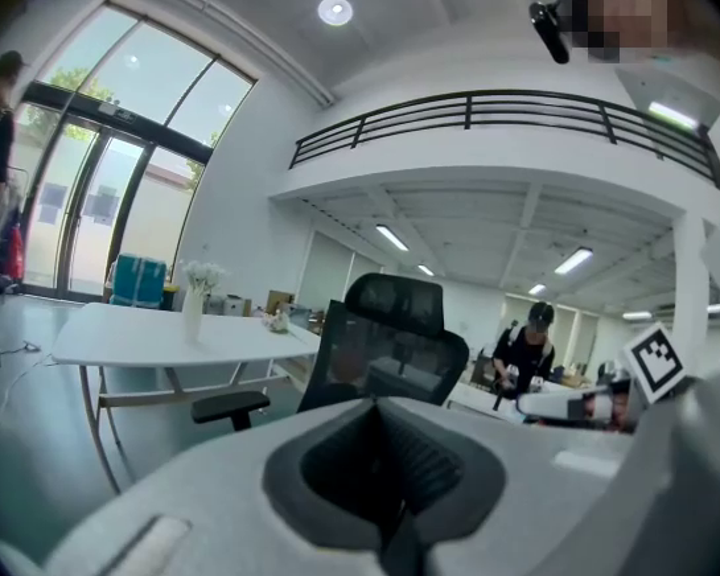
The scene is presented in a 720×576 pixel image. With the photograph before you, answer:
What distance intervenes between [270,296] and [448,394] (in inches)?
152.23

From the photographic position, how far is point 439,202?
2672 millimetres

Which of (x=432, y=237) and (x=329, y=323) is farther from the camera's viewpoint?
(x=432, y=237)

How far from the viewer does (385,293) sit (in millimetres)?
678

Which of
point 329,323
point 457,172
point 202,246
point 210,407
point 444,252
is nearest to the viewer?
point 210,407

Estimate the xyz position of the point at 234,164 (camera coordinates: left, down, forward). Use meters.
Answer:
(2.133, -2.118, 2.824)

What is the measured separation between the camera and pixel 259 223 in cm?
340.8

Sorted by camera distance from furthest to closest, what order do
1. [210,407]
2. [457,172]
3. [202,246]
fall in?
[202,246]
[457,172]
[210,407]

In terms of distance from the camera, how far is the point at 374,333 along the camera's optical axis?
664 mm

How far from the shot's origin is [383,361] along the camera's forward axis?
612 mm

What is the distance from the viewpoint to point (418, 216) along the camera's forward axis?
10.857 ft

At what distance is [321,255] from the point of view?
4738 mm

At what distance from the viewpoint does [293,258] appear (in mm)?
4122

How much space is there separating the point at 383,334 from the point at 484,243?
3773mm

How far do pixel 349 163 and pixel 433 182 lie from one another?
1088mm

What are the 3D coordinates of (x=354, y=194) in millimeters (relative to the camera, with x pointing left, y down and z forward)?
(95, -1549, 3166)

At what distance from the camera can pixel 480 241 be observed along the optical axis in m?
3.402

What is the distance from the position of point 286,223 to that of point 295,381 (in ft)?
11.323

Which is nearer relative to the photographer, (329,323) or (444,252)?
(329,323)

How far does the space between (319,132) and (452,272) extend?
4.969 meters

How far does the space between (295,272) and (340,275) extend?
1426mm

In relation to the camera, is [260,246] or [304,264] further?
[304,264]

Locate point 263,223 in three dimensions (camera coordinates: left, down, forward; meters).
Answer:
(1.792, -1.205, 3.467)
